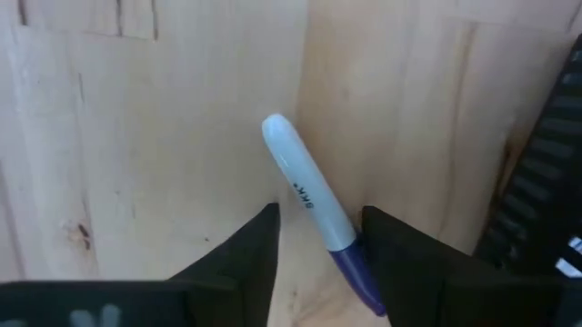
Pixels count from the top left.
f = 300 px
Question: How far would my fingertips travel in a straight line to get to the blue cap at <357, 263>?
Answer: 22 millimetres away.

